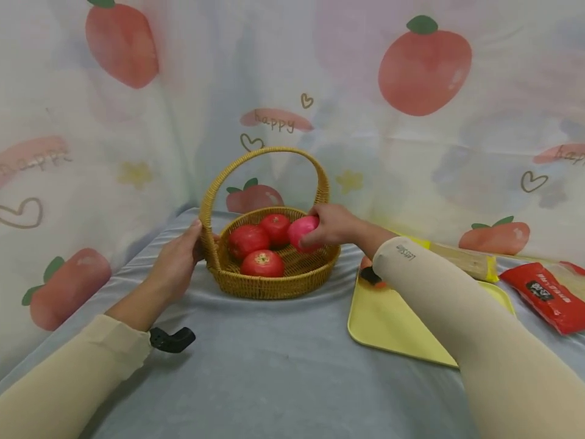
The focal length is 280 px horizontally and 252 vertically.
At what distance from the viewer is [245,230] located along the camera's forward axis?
0.591 meters

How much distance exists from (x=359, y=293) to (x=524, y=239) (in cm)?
44.5

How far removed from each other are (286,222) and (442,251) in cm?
36.4

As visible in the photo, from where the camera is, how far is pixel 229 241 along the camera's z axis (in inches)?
24.10

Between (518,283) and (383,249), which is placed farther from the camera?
(518,283)

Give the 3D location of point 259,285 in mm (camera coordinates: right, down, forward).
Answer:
(-57, 129, 509)

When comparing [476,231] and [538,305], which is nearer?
[538,305]

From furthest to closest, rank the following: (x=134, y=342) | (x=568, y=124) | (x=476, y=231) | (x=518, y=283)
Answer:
1. (x=476, y=231)
2. (x=518, y=283)
3. (x=568, y=124)
4. (x=134, y=342)

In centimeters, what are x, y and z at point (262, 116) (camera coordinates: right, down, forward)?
(-6.0, -23.6, 59.3)

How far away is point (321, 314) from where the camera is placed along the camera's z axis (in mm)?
507

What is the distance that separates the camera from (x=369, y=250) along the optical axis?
0.414 m

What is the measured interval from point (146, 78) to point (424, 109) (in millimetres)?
561

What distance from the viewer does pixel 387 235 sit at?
412mm

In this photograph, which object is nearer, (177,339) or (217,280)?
(177,339)

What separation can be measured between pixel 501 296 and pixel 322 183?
444 mm

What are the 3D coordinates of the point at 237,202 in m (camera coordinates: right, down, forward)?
(-0.139, -0.048, 0.749)

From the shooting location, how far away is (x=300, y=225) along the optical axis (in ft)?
1.760

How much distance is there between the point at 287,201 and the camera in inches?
28.30

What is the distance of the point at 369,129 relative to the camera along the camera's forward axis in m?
0.565

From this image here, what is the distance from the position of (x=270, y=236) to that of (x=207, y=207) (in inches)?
7.98

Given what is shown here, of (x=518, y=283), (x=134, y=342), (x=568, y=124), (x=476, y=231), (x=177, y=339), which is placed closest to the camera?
(x=134, y=342)

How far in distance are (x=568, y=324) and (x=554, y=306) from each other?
0.123ft

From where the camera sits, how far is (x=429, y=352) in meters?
0.441
